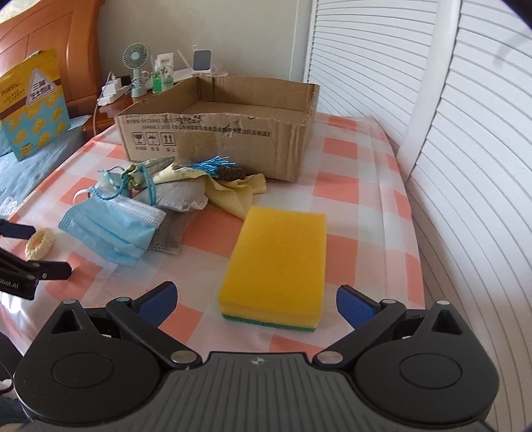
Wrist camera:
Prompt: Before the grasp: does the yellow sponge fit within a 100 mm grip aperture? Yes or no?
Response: Yes

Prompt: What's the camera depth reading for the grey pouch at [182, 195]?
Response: 211 mm

